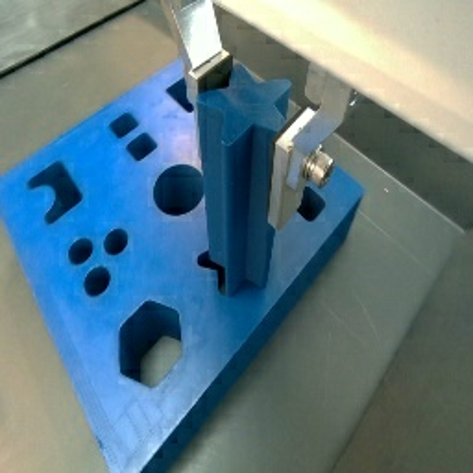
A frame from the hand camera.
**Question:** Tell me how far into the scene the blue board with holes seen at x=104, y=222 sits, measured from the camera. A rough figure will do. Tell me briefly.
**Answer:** The depth is 23cm.

